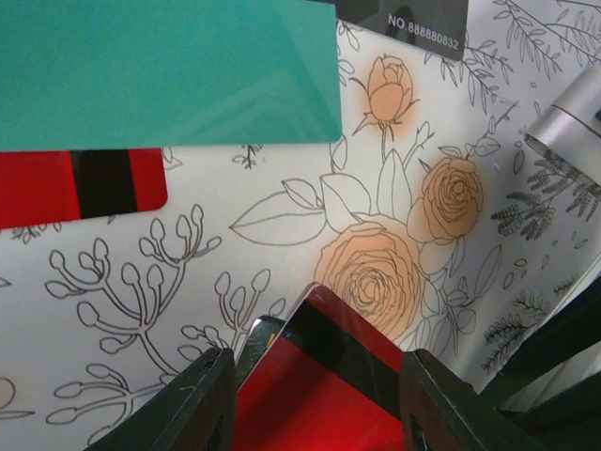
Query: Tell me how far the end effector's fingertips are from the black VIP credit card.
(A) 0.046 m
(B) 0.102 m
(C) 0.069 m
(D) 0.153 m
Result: (B)
